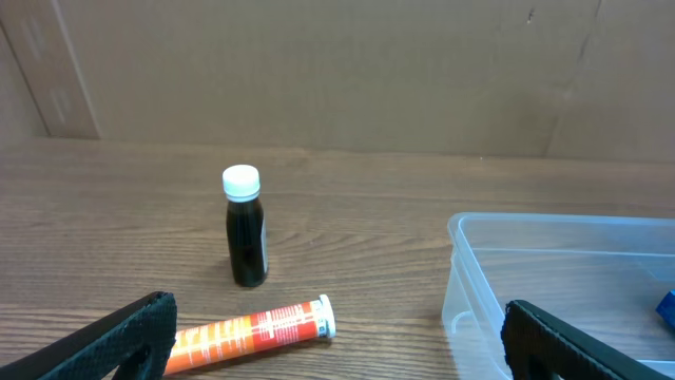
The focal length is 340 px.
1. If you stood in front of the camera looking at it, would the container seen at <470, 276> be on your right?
no
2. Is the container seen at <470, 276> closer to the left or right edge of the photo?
right
